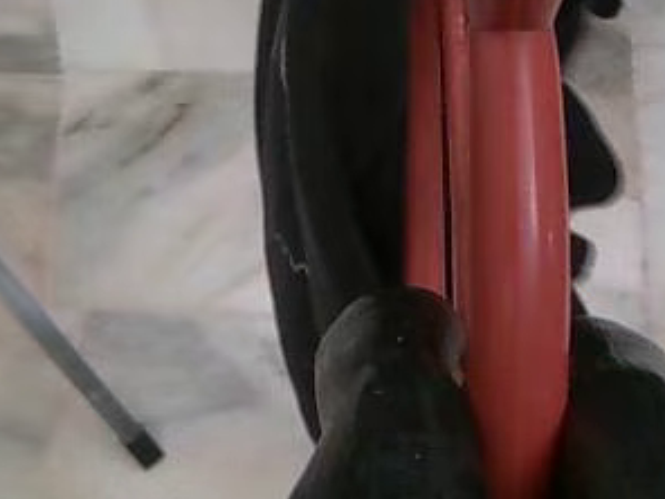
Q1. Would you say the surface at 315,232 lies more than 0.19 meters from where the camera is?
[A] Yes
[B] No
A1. [B]

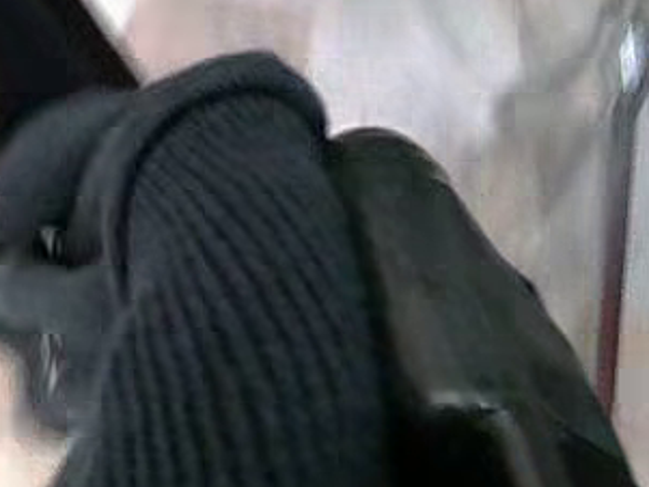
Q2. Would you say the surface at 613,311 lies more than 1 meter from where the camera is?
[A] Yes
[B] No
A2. [B]

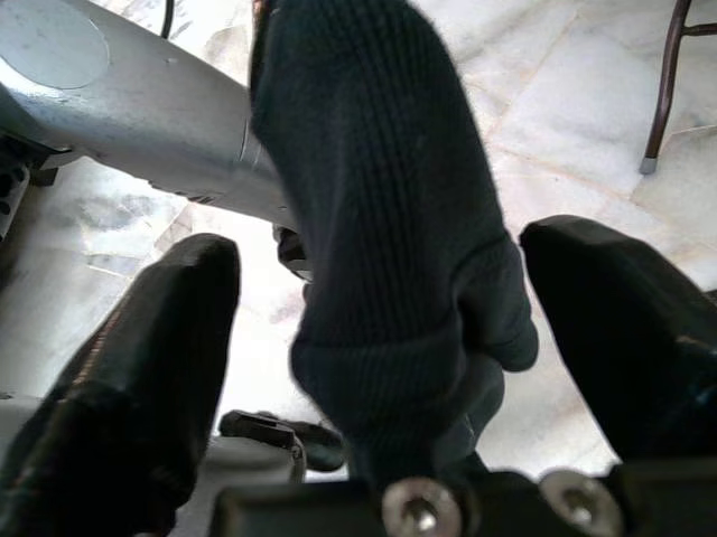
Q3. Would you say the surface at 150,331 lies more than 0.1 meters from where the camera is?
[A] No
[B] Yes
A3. [A]

